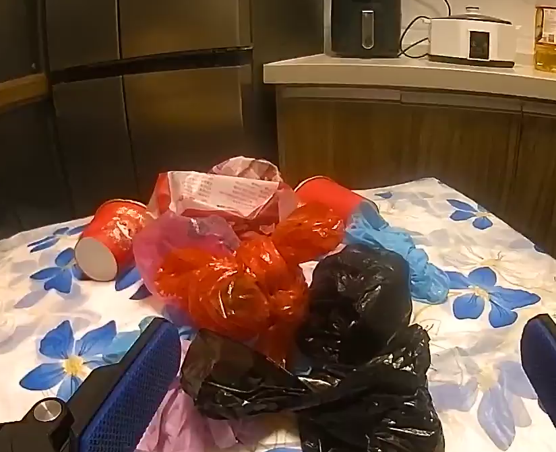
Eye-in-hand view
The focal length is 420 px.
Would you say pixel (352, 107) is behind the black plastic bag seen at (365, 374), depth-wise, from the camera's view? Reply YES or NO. YES.
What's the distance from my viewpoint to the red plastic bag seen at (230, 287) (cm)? About 24.9 centimeters.
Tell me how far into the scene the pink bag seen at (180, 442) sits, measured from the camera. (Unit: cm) About 20.9 centimeters.
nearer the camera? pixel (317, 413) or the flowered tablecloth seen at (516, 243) Pixel (317, 413).
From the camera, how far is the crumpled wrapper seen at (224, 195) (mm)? About 401 millimeters.
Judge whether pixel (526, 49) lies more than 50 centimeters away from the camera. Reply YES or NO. YES.
